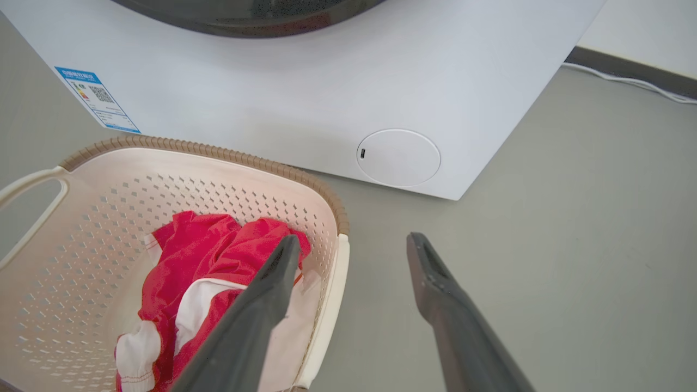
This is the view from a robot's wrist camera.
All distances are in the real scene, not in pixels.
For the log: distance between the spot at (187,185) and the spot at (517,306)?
43.2 centimetres
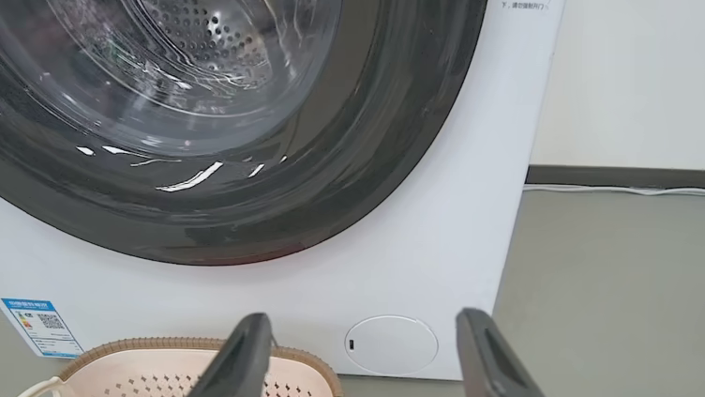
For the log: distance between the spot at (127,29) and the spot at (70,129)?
10.4 centimetres
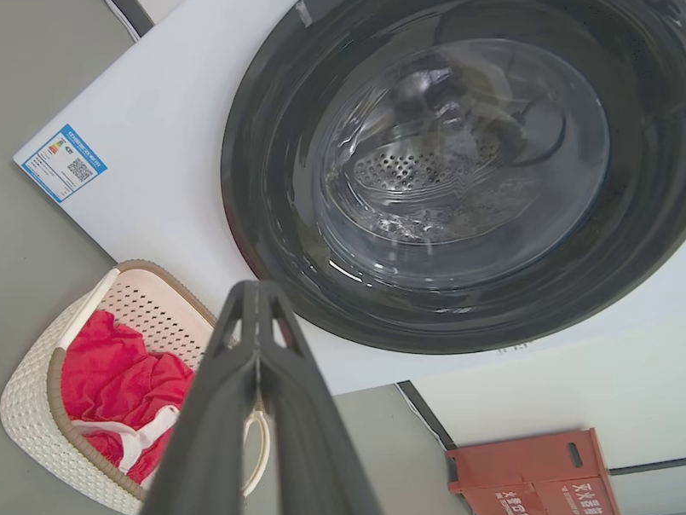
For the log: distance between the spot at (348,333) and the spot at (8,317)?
46.7 centimetres
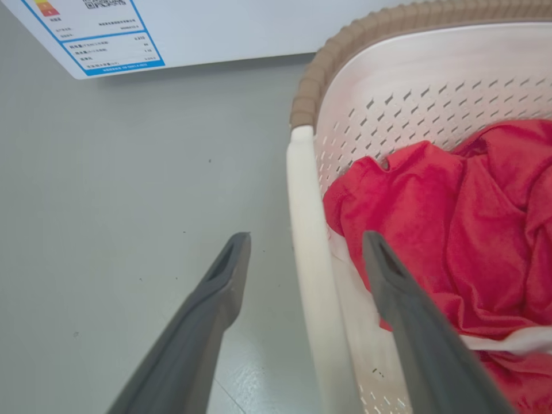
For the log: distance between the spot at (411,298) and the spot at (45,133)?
32.7 centimetres
